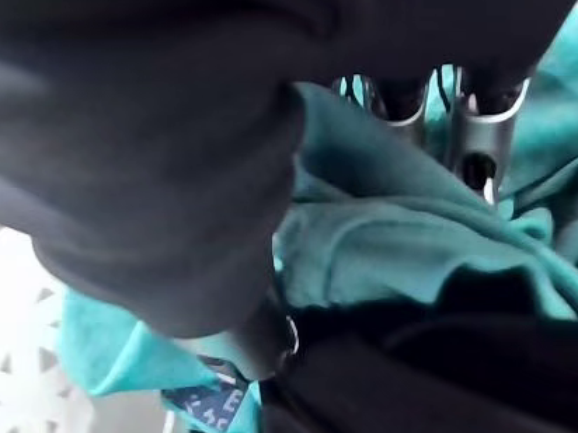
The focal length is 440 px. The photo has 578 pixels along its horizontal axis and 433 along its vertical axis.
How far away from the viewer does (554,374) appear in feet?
0.262

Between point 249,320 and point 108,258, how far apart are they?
0.031 meters

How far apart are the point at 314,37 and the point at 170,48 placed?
2.2cm

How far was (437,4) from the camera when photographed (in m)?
0.071

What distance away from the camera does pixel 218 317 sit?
8.3 cm

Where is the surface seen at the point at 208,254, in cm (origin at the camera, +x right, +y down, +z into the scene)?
(-1.3, 0.6, 7.2)

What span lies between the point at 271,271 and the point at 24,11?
0.179ft

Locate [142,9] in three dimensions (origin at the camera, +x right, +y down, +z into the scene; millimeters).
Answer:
(-15, -21, 50)

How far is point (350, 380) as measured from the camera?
3.66 inches

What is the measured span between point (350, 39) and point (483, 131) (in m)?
0.053

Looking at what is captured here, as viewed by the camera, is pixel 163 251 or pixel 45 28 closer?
pixel 45 28

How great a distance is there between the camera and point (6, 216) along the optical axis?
0.208ft

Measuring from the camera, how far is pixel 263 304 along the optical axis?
0.298 ft

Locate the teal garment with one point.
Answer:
(444, 234)

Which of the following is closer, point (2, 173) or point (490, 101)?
point (2, 173)

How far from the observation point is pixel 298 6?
0.195ft

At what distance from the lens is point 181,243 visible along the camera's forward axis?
69 millimetres

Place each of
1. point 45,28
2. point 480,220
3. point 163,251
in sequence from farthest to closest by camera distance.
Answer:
1. point 480,220
2. point 163,251
3. point 45,28
